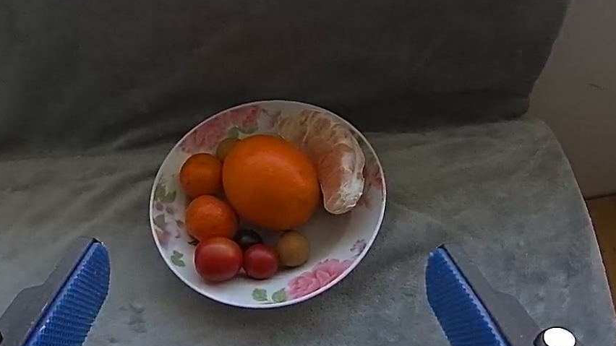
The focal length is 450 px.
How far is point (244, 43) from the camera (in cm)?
34.7
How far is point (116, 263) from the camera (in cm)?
33.8
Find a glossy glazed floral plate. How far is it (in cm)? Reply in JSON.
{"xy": [334, 250], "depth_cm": 30.4}
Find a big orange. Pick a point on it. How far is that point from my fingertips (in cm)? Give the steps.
Where the fingertips would meet: pixel (267, 247), depth ≈ 12.9 cm
Big orange: pixel (271, 183), depth ≈ 30.0 cm
Forward = object depth − fingertip depth = 30.0 − 12.9 = 17.1 cm
Right of the fingertips ≈ 0.4 cm
Down from the fingertips ≈ 0.3 cm
Straight-line distance = √(forward² + right² + down²) = √(17.1² + 0.4² + 0.3²) = 17.1 cm
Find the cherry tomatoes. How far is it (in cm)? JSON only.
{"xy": [219, 258], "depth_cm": 28.7}
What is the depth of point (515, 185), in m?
0.325
